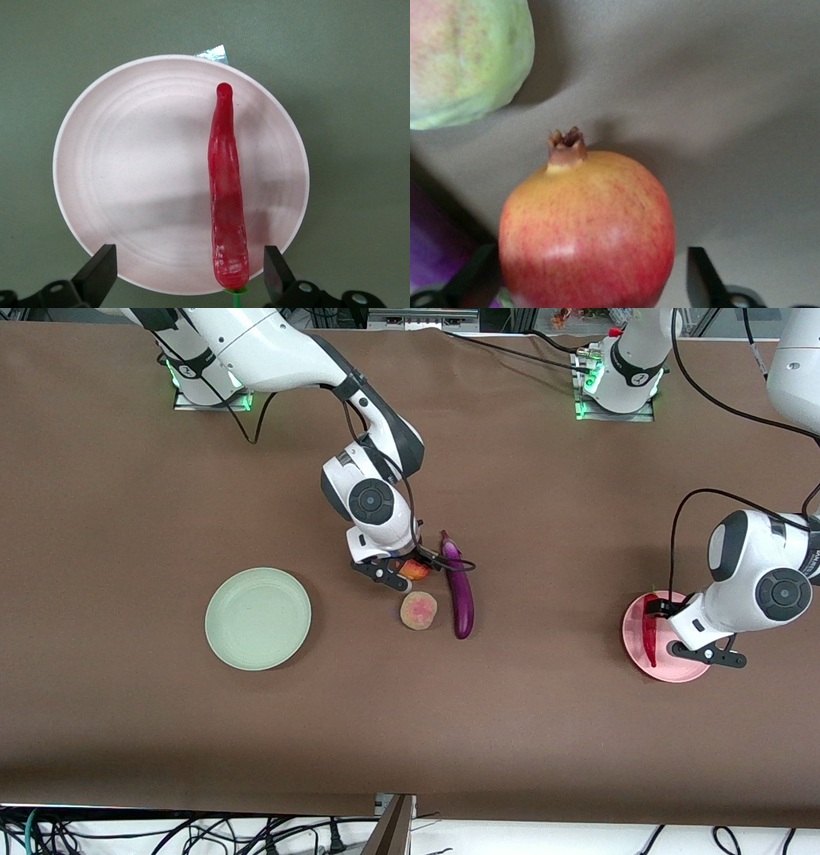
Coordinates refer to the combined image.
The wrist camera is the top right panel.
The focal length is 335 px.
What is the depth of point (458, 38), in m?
0.102
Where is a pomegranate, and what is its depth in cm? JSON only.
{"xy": [587, 243], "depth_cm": 11.1}
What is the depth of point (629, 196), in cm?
12.1
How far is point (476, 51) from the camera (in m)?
0.106
